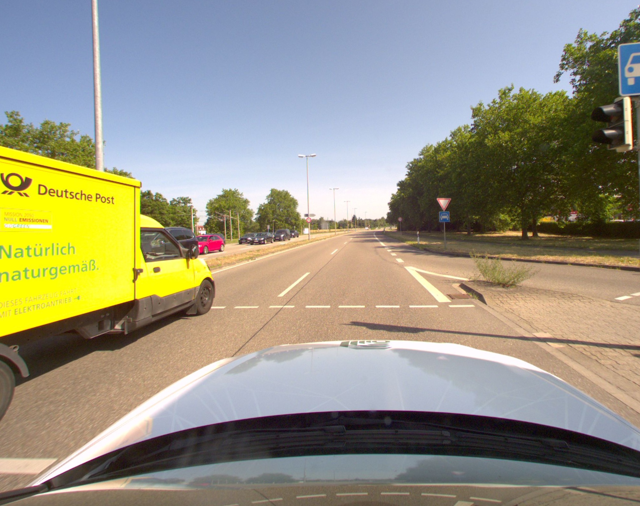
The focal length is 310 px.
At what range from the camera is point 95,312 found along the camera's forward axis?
3714mm

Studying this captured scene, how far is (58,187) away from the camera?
3.23 m

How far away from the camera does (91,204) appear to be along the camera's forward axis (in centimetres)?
356

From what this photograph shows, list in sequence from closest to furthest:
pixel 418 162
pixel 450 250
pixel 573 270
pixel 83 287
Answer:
pixel 83 287 → pixel 573 270 → pixel 450 250 → pixel 418 162

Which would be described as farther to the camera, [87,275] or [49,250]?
[87,275]

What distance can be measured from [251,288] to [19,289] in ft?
18.5

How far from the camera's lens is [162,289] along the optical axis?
4.88 meters

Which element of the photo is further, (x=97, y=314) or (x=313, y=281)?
(x=313, y=281)

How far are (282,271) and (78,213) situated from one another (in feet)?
27.3

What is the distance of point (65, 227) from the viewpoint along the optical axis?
333 cm

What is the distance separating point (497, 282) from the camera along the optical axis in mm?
6972

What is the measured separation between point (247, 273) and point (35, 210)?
27.3ft

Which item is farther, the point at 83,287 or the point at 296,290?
the point at 296,290

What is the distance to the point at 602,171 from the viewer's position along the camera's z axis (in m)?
17.7

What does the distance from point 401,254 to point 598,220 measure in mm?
30191

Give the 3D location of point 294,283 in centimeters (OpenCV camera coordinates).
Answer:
(-64, 82, 894)

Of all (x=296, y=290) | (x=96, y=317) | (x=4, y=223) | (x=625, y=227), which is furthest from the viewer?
(x=625, y=227)

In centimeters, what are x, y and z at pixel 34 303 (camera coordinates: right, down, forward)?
(-243, 40, 309)

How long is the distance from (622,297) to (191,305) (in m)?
8.10

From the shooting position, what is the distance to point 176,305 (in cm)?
521

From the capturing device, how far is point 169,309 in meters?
5.11

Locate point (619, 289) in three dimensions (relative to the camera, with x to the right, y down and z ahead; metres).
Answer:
(6.77, 0.83, 6.15)

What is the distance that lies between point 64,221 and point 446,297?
20.2 feet
